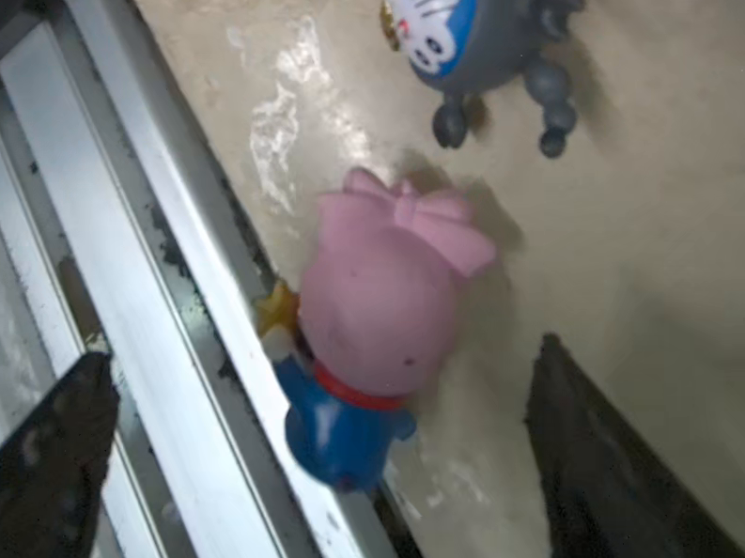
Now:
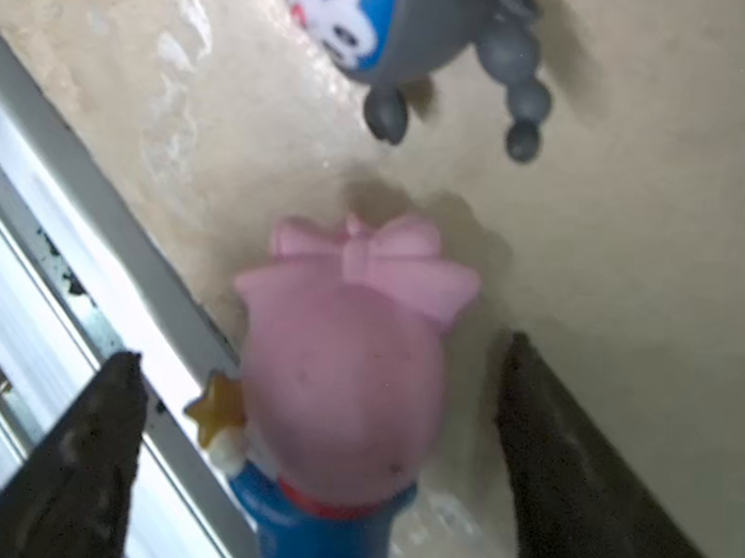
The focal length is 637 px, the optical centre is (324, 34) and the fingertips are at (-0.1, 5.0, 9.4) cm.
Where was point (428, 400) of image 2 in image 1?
[444, 326]
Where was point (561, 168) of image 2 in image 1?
[579, 186]
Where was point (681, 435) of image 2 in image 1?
[664, 423]
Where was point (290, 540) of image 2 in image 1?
[317, 417]
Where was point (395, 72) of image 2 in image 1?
[463, 84]
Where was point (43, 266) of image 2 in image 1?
[147, 234]
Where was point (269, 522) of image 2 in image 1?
[300, 402]
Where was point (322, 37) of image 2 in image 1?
[416, 47]
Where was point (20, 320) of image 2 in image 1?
[119, 277]
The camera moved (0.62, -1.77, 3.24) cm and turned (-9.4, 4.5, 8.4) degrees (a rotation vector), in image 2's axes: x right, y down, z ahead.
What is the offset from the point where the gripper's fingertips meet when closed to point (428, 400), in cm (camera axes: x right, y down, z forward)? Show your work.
Match in image 1: (444, 326)
Lens distortion: small
Corrected for the turn = (444, 326) rotated by (9.4, -4.5, -8.4) degrees = (419, 189)
Disparity in y = 189 - 400 = -211 px
Pixels from centre = 189 - 34 = 155 px
Depth = (focal length · move down - pixels from centre · move ahead) / disparity = (637 · (-1.77) - 155 · 3.24) / (-211) = (-1127.49 - 502.2) / (-211) = -1629.69 / (-211) = 7.7 cm
Right of the camera ≈ 1.3 cm
Down from the camera ≈ 4.2 cm
From the fingertips = (right, down, depth) - fingertips = (1.3, 4.2, 7.7) - (-0.1, 5.0, 9.4) = (1.4, -0.8, -1.7) cm
Between the fingers? maybe
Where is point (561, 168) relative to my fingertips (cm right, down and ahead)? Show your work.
Match in image 1: (579, 186)
Lens distortion: small
Corrected for the turn = (579, 186) rotated by (9.4, -4.5, -8.4) degrees = (529, 43)
Disparity in y = 43 - 168 = -125 px
Pixels from centre = 43 - 34 = 9 px
Depth = (focal length · move down - pixels from centre · move ahead) / disparity = (637 · (-1.77) - 9 · 3.24) / (-125) = (-1127.49 - 29.16) / (-125) = -1156.65 / (-125) = 9.3 cm
Right of the camera ≈ 3.5 cm
Down from the camera ≈ 1.8 cm
From the fingertips = (right, down, depth) - fingertips = (3.5, 1.8, 9.3) - (-0.1, 5.0, 9.4) = (3.6, -3.2, -0.1) cm
Between the fingers? no
